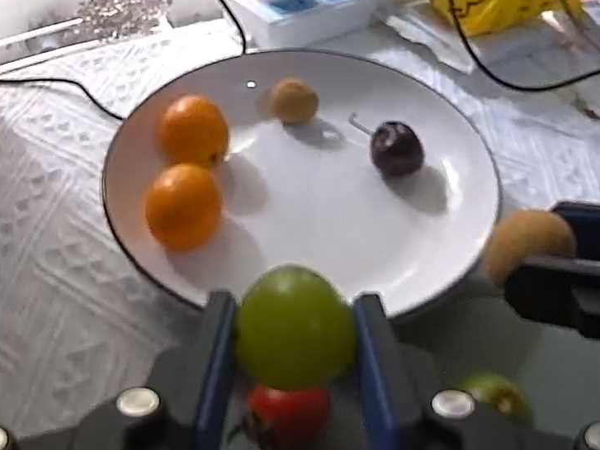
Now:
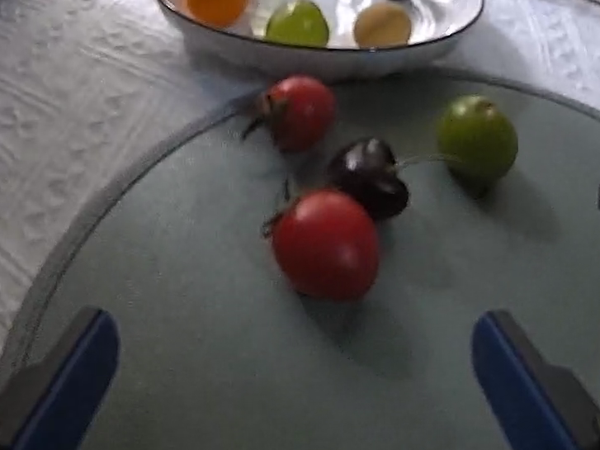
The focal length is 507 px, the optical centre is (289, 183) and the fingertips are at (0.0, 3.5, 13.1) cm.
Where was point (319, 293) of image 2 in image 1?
out of view
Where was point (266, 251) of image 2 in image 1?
out of view
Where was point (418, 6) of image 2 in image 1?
[420, 186]
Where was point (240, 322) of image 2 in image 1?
out of view
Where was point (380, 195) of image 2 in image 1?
out of view
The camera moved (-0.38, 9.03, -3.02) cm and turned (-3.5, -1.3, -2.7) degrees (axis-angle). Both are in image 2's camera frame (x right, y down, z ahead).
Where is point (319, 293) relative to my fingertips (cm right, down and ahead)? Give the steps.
Same point in image 1: out of view, so can't triangulate
Estimated depth ≈ 13.9 cm
Right of the camera = (x - centre x) · depth / focal length = (319 - 289) · 13.9 / 507 = 0.8 cm
Down from the camera = (y - centre y) · depth / focal length = (293 - 183) · 13.9 / 507 = 3.0 cm
From the fingertips = (right, down, depth) - fingertips = (0.8, 3.0, 13.9) - (0.0, 3.5, 13.1) = (0.8, -0.5, 0.8) cm
Between the fingers? maybe
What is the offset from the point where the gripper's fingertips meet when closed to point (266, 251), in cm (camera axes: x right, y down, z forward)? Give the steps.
Same point in image 1: out of view, so can't triangulate
Estimated depth ≈ 16.3 cm
Right of the camera = (x - centre x) · depth / focal length = (266 - 289) · 16.3 / 507 = -0.7 cm
Down from the camera = (y - centre y) · depth / focal length = (251 - 183) · 16.3 / 507 = 2.2 cm
From the fingertips = (right, down, depth) - fingertips = (-0.7, 2.2, 16.3) - (0.0, 3.5, 13.1) = (-0.7, -1.3, 3.2) cm
Between the fingers? no
